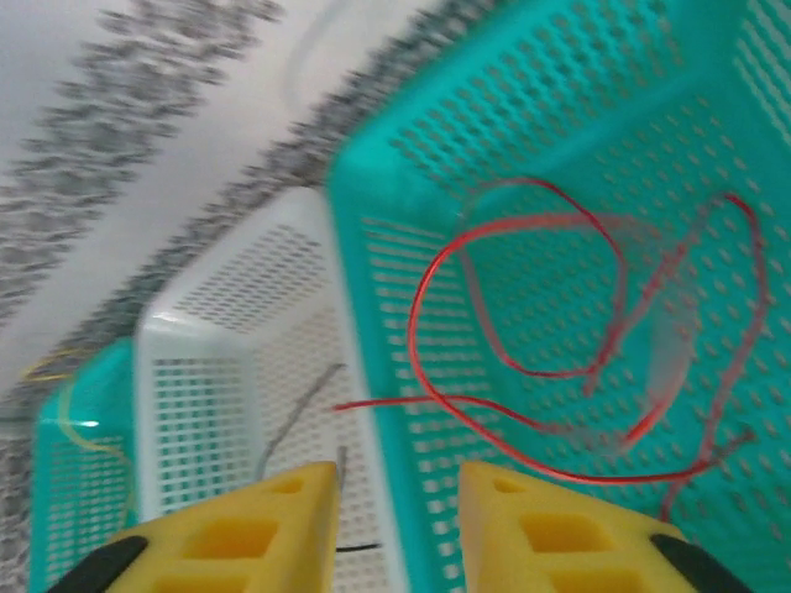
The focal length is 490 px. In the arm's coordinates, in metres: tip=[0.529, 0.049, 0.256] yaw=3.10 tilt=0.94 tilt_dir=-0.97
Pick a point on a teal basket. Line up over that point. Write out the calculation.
Teal basket: at (647, 105)
Going straight down, the gripper lands at: (661, 444)
Offset right in the image ≈ 0.019 m (measured parallel to the ground, though from here the point appears left of the landing spot)
Offset up in the image ≈ 0.205 m
Image right, in the arm's axes = (cos(yaw), sin(yaw)) = (cos(3.10), sin(3.10)) = (-0.999, 0.042)
Image up, in the arm's axes = (-sin(yaw), cos(yaw)) = (-0.042, -0.999)
Move = offset right * image right + offset up * image up = 0.019 * (-0.999, 0.042) + 0.205 * (-0.042, -0.999) = (-0.028, -0.204) m
Goal = tip + move = (0.529, 0.049) + (-0.028, -0.204) = (0.501, -0.155) m
Length of the move = sqrt((-0.028)^2 + (-0.204)^2) = 0.206 m
Lined up already (within 0.02 m)? 0.206 >= 0.02, so no
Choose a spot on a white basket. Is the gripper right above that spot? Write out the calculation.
White basket: at (242, 332)
Going straight down, the gripper lands at: (661, 444)
Offset right in the image ≈ -0.370 m
Offset up in the image ≈ 0.105 m
Image right, in the arm's axes = (cos(yaw), sin(yaw)) = (cos(3.10), sin(3.10)) = (-0.999, 0.042)
Image up, in the arm's axes = (-sin(yaw), cos(yaw)) = (-0.042, -0.999)
Move = offset right * image right + offset up * image up = -0.370 * (-0.999, 0.042) + 0.105 * (-0.042, -0.999) = (0.365, -0.120) m
Goal = tip + move = (0.529, 0.049) + (0.365, -0.120) = (0.894, -0.071) m
Length of the move = sqrt(0.365^2 + (-0.120)^2) = 0.384 m
Lined up (within 0.02 m)? 0.384 >= 0.02, so no
